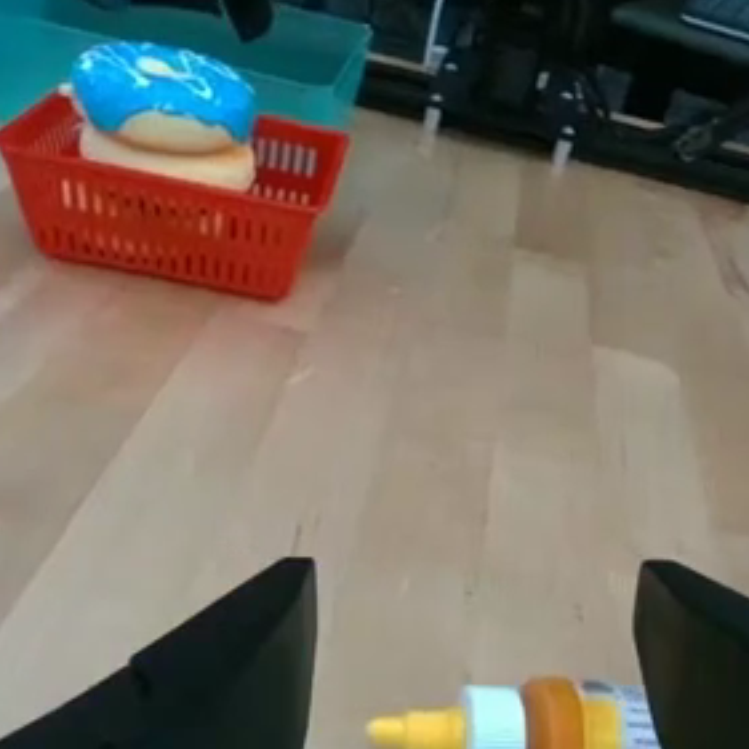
Q1. If the photo were flipped upside down, which of the doughnut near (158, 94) or the white cap near (497, 718) would end up nearer the bottom edge?
A1. the doughnut

Q2. To narrow the gap between the doughnut and the white cap near (497, 718) by nudging only the white cap near (497, 718), which side of the white cap near (497, 718) do you touch, left or right, in the camera's view?
A2. right

Q3. From the camera's view, which side of the doughnut should you push, left or right, to slide it toward the white cap near (497, 718)?
A3. left

Q4. If the white cap near (497, 718) is ranked as less distant from the camera than the doughnut, is that ranking wrong or correct?
A4. correct

Q5. If a point cloud filter discards everything nearer than a cutoff distance, which of the doughnut or the white cap near (497, 718) could survive while the other is cut?
A5. the doughnut

